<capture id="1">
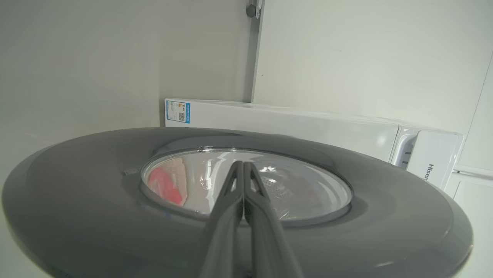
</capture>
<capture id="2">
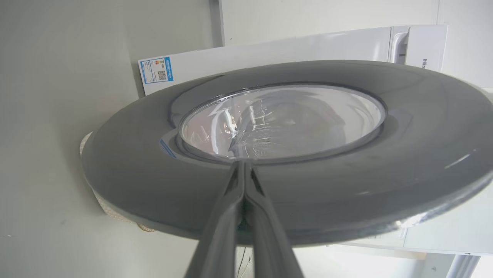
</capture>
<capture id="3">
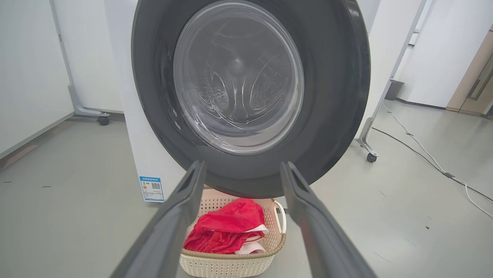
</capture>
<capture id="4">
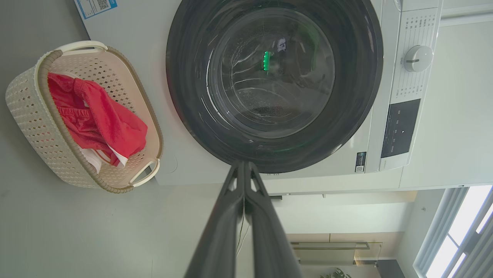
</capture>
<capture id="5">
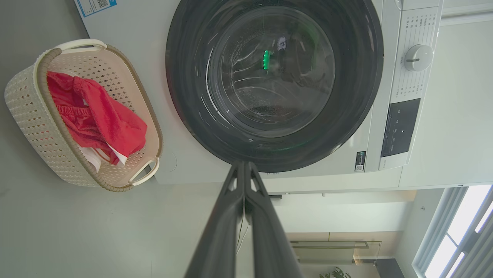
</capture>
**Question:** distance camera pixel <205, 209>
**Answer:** 100.5 cm.

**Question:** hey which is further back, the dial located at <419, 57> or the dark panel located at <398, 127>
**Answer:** The dark panel.

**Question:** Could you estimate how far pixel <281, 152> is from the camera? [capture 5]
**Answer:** 50.4 cm.

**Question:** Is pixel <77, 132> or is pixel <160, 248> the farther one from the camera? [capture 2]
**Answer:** Pixel <160, 248>.

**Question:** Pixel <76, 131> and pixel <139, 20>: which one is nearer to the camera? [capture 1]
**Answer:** Pixel <76, 131>.

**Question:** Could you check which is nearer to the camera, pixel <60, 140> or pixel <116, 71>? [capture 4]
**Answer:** Pixel <60, 140>.

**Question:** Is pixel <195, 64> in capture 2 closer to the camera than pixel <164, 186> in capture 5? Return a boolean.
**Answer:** True

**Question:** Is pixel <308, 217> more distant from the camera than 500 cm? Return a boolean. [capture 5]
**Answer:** False

